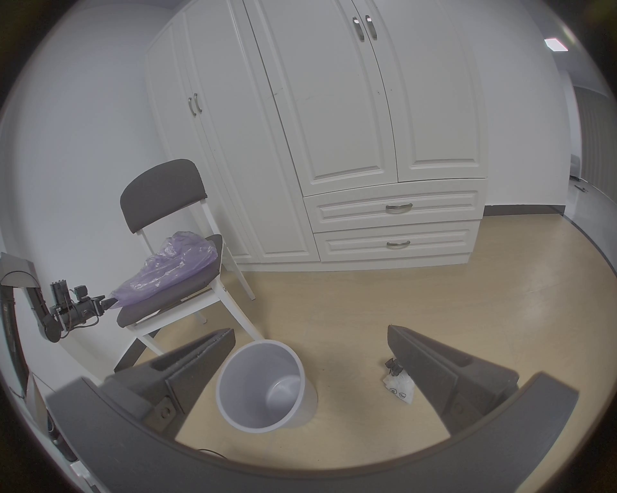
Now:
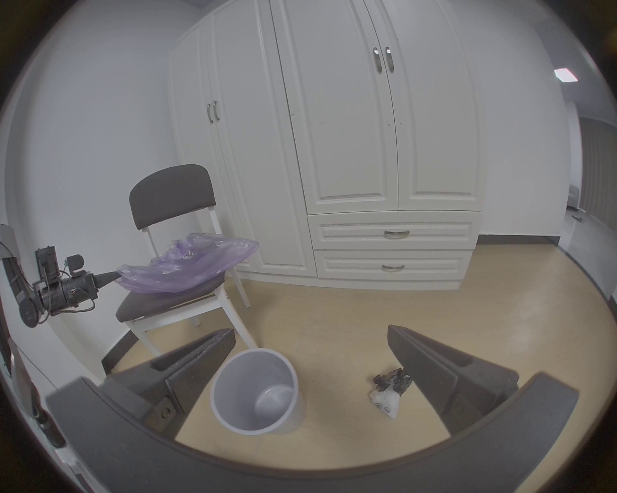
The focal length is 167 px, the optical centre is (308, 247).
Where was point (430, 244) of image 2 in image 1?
[435, 216]
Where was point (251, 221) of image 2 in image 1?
[247, 210]
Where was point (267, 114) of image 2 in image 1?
[250, 98]
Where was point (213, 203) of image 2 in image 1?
[204, 196]
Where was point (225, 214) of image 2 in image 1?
[219, 205]
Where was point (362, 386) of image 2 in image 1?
[375, 371]
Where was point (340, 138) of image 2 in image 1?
[328, 112]
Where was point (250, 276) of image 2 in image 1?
[252, 268]
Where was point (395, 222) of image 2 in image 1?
[396, 195]
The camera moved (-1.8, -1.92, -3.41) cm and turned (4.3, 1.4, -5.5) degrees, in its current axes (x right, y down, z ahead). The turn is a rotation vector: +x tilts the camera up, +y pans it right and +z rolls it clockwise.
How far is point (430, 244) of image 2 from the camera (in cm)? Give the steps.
In image 1: (435, 216)
Lens distortion: too large to triangulate
Estimated depth ≈ 64.2 cm
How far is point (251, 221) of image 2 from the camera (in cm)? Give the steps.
In image 1: (247, 210)
Lens distortion: small
Without the rotation = (247, 210) rotated by (-4.3, -1.4, 5.5) degrees = (247, 217)
Disparity in x = 247 - 251 = -4 px, too small to triangulate
Estimated depth ≈ 88.2 cm
